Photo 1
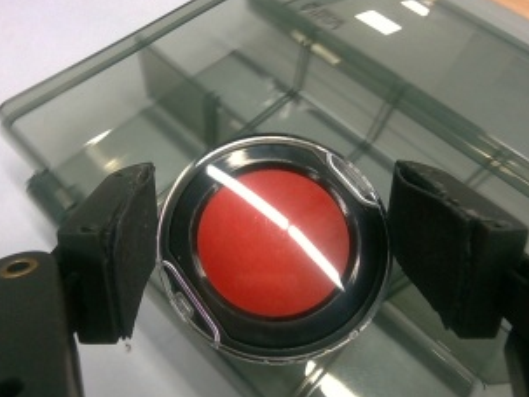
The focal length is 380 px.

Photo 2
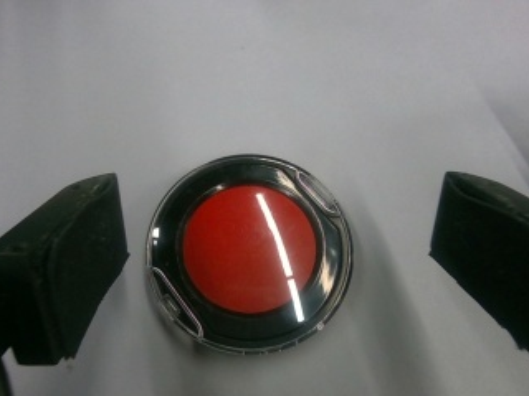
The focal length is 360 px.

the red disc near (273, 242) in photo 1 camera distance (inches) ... 3
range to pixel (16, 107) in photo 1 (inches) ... 7
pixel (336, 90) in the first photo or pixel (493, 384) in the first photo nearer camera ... pixel (493, 384) in the first photo
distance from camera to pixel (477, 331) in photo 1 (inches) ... 3
